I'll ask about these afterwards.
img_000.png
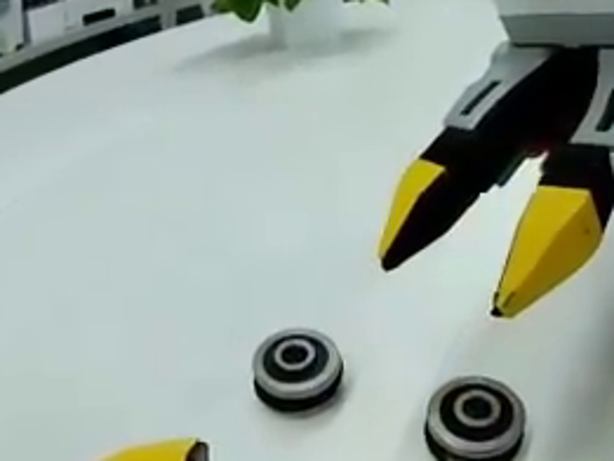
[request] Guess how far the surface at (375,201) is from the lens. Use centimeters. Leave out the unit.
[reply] 37.8
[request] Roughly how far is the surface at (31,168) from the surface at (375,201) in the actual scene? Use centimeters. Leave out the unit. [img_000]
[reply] 41.9
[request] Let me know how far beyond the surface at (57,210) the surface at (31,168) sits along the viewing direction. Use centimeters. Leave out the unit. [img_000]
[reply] 10.0
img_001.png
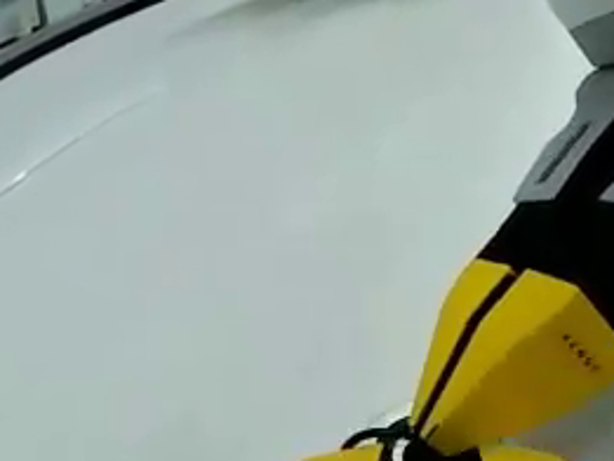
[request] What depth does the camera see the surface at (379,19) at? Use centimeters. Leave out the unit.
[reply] 54.7
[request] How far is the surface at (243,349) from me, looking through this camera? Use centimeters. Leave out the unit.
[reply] 19.0
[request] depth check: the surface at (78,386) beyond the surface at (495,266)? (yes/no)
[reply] Yes
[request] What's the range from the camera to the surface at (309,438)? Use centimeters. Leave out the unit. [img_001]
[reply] 15.2
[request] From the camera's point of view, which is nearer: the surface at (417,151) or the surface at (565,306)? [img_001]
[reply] surface at (565,306)
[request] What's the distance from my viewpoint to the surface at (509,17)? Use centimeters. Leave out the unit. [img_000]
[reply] 20.1
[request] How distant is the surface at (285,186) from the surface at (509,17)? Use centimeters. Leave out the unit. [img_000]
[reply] 24.5
